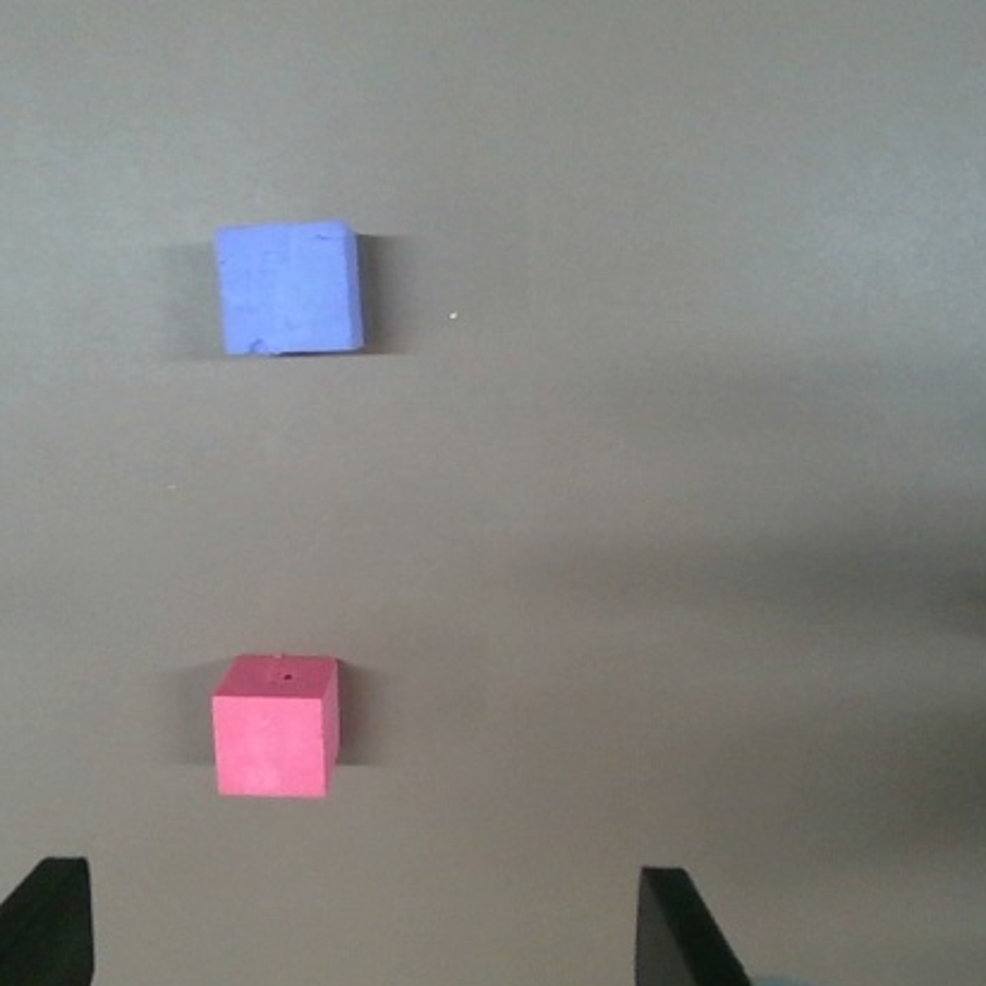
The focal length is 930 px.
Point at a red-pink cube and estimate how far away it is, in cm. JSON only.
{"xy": [276, 702], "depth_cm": 49.6}
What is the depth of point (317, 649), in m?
0.55
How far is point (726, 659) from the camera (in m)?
0.54
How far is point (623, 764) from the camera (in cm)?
56.0
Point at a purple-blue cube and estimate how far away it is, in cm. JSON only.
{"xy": [290, 300], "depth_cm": 44.0}
